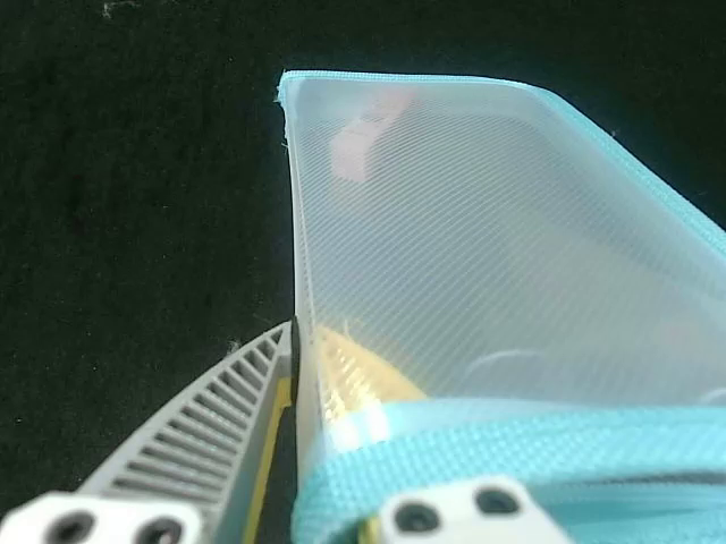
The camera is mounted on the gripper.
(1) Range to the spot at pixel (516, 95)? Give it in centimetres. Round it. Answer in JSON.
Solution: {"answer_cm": 24}
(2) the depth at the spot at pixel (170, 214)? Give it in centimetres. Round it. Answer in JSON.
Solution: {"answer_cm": 24}
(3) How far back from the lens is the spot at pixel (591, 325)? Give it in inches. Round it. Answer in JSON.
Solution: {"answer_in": 7}
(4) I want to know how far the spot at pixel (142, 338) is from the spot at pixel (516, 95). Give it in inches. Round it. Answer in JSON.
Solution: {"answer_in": 8}
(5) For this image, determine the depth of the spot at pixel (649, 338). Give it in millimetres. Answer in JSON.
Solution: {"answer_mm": 165}
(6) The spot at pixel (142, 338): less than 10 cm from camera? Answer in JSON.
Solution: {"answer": false}
